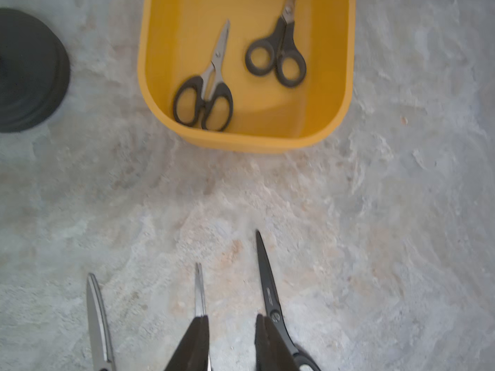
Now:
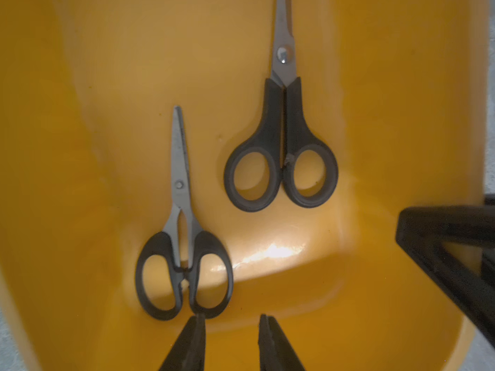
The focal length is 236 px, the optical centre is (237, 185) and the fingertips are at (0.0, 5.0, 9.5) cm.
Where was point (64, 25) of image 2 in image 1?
out of view
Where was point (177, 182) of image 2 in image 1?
[217, 54]
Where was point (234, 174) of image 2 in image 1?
[251, 53]
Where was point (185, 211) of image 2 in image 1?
[216, 69]
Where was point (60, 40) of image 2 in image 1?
out of view
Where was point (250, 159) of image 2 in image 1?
[260, 51]
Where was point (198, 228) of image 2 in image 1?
[221, 80]
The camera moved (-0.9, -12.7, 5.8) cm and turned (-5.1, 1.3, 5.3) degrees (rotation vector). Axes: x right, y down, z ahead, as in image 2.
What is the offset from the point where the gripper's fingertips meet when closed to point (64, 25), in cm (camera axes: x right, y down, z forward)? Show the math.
Match in image 1: out of view, so can't triangulate
Estimated depth ≈ 12.3 cm
Right of the camera ≈ -9.0 cm
Down from the camera ≈ -7.9 cm
From the fingertips = (right, down, depth) - fingertips = (-9.0, -7.9, 12.3) - (0.0, 5.0, 9.5) = (-9.0, -12.9, 2.8) cm
Would closing now pinch that exact spot? no
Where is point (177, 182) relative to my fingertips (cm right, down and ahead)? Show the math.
Match in image 1: (217, 54)
Lens distortion: small, but non-square pixels can throw off triangulation
Estimated depth ≈ 14.2 cm
Right of the camera = (x - centre x) × depth / focal length = (177 - 237) × 14.2 / 236 = -3.6 cm
Down from the camera = (y - centre y) × depth / focal length = (182 - 185) × 14.2 / 236 = -0.2 cm
From the fingertips = (right, down, depth) - fingertips = (-3.6, -0.2, 14.2) - (0.0, 5.0, 9.5) = (-3.6, -5.2, 4.7) cm
Would closing now pinch that exact spot? no
